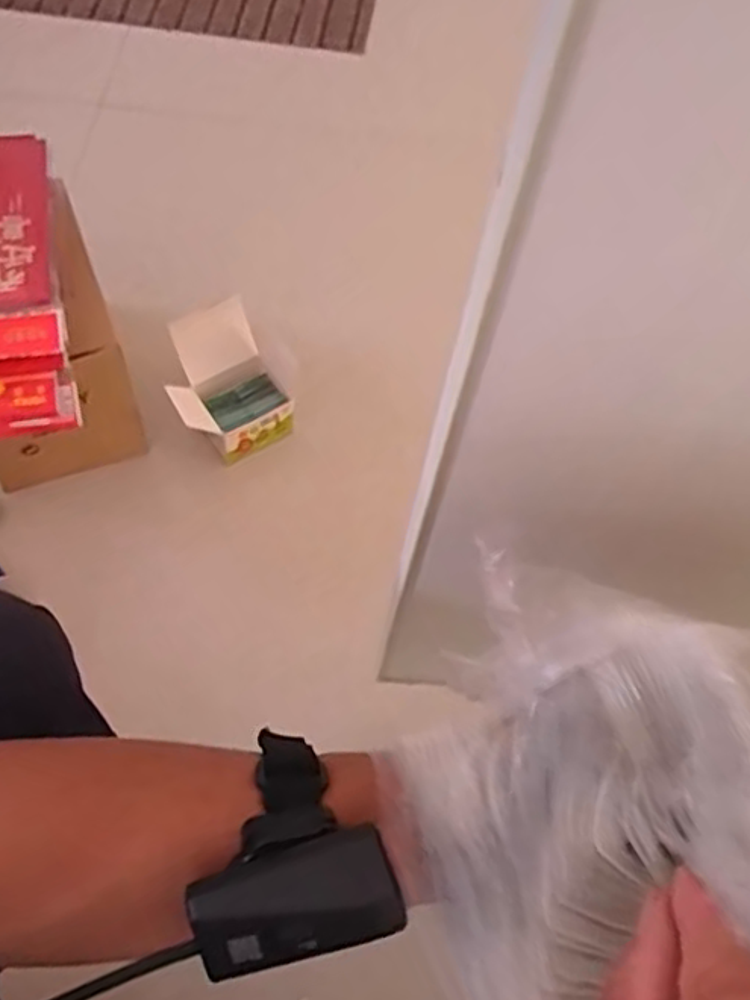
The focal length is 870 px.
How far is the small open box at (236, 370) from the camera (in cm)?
76.2
